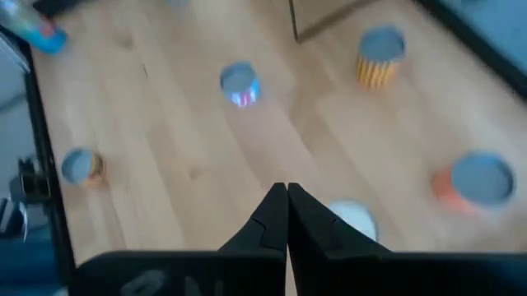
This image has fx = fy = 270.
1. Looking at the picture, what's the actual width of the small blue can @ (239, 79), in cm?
6.1cm
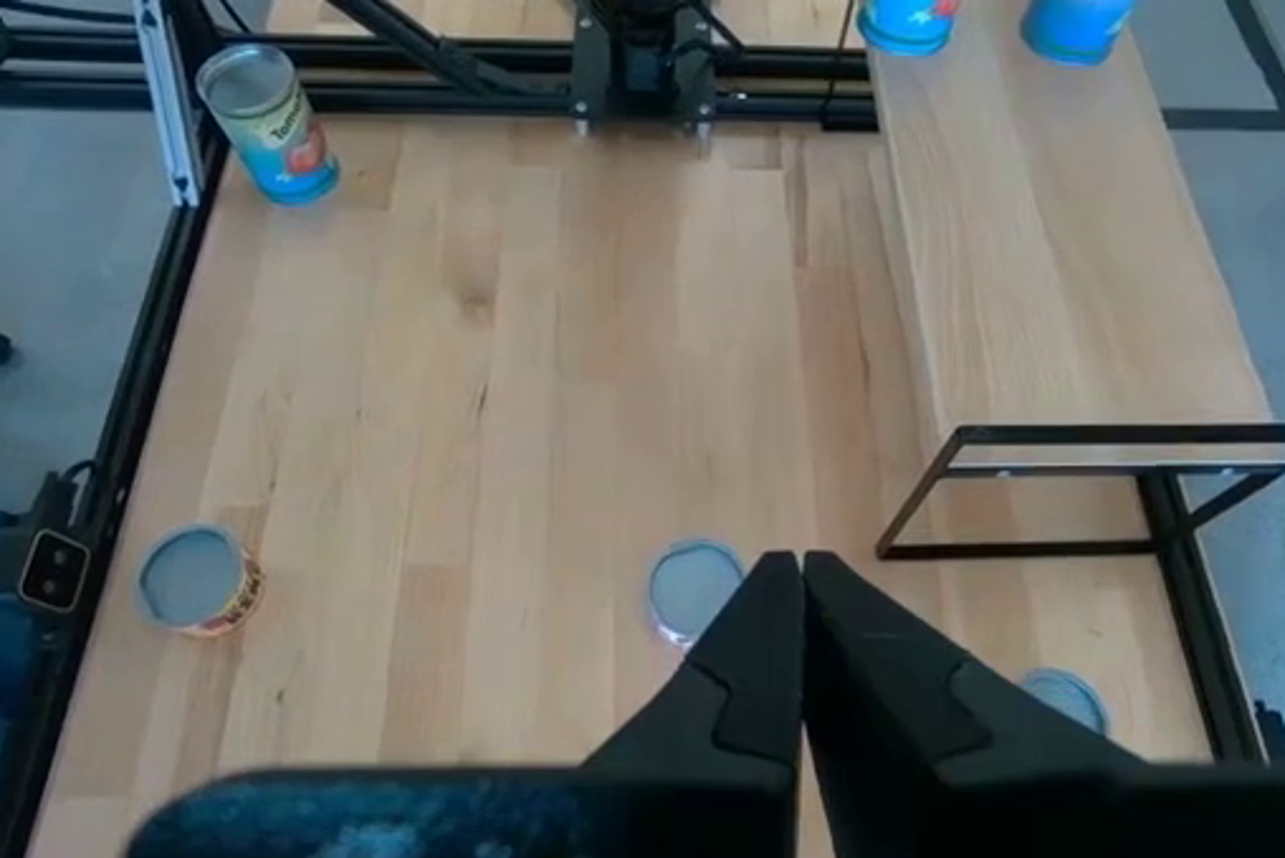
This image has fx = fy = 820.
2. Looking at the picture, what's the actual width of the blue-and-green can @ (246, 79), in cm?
6.6cm
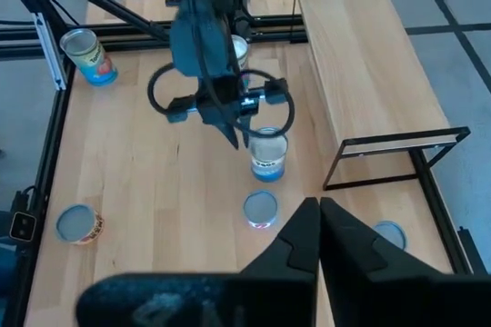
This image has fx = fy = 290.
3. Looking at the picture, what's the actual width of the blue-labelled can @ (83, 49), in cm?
6.5cm
